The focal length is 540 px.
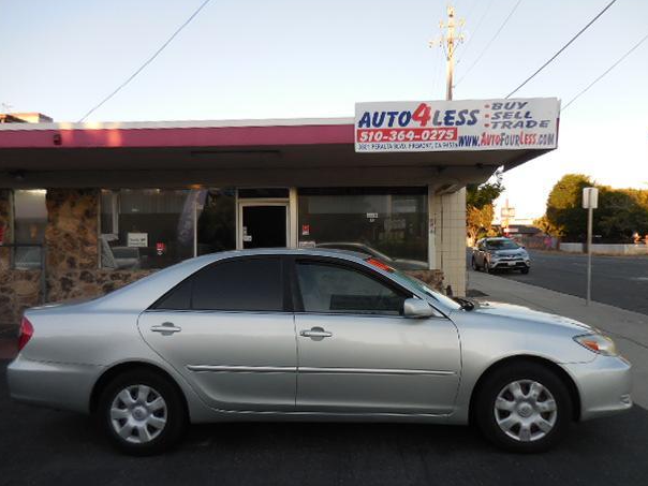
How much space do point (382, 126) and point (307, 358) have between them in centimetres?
397

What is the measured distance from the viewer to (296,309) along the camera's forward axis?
4.11 meters

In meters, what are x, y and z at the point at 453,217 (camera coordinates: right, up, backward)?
(2.57, 0.51, -10.78)

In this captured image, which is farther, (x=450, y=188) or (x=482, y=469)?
(x=450, y=188)

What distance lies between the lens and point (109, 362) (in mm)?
4024

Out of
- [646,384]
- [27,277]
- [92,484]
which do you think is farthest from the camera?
[27,277]

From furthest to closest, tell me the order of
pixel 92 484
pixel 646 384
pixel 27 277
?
pixel 27 277 > pixel 646 384 > pixel 92 484

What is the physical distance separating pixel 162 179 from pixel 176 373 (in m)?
6.43

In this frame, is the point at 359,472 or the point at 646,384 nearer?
the point at 359,472

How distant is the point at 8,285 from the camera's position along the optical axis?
9.92 meters

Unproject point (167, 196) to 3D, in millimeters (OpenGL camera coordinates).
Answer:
(-2903, 858, -10046)

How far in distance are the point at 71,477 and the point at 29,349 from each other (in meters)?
1.04

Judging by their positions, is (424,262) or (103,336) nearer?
(103,336)

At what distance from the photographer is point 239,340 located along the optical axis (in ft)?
13.2

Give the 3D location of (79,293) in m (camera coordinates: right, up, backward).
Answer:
(-4.52, -0.93, -9.97)

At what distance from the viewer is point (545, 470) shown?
12.5 feet

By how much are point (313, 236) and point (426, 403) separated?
6216 millimetres

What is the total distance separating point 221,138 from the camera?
727 centimetres

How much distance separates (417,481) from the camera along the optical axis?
144 inches

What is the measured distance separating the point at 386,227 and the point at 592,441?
19.6ft

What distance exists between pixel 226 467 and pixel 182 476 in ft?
1.03

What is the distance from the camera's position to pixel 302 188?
993 centimetres

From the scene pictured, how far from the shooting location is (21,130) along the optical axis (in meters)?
7.33
